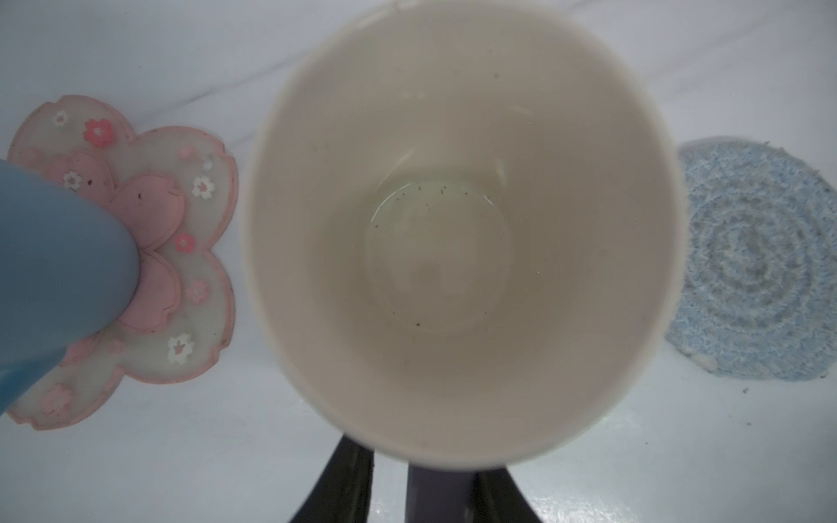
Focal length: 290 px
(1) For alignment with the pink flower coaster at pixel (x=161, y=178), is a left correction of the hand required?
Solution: yes
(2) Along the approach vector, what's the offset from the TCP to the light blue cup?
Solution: 37mm
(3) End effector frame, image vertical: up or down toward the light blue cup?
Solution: up
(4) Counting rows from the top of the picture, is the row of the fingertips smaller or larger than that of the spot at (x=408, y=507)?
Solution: smaller
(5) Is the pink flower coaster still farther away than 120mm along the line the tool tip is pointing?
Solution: no
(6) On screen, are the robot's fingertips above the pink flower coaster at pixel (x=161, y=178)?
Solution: no
